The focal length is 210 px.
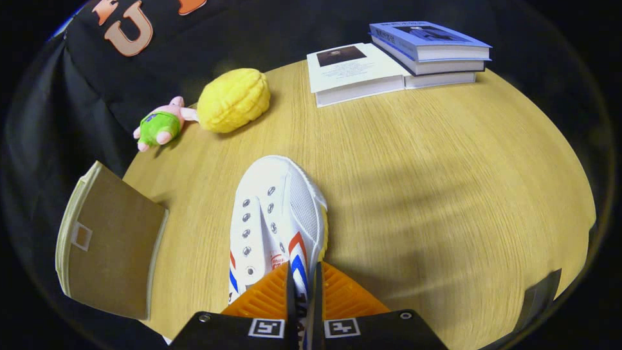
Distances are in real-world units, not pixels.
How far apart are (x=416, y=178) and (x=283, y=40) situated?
678 mm

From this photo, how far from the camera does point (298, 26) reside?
0.529 metres

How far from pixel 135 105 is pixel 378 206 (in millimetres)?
1201

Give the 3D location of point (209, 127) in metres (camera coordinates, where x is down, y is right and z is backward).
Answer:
(-0.109, -0.198, -0.371)

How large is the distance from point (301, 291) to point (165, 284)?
0.285 metres

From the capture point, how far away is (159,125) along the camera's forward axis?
1.492 feet

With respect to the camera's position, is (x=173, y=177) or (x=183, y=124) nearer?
(x=173, y=177)

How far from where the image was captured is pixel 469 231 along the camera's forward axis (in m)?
0.160

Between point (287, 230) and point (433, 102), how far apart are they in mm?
318

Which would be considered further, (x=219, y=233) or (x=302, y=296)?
(x=219, y=233)

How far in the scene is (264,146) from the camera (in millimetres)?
353

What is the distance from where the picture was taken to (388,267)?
17.2 cm

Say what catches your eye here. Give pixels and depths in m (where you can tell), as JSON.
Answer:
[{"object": "white book", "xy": [352, 73], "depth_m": 0.345}, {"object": "round wooden bench", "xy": [435, 195], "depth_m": 0.199}, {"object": "bumpy yellow plush", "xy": [233, 99], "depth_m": 0.339}, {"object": "white shoe", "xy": [274, 214]}]

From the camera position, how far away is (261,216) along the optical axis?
165mm

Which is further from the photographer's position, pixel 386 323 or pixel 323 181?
pixel 323 181

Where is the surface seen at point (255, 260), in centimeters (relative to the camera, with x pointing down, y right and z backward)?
(7.2, -4.1, -14.1)

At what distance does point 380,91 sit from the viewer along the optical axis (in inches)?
13.17

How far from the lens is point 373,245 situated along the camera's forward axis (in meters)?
0.192
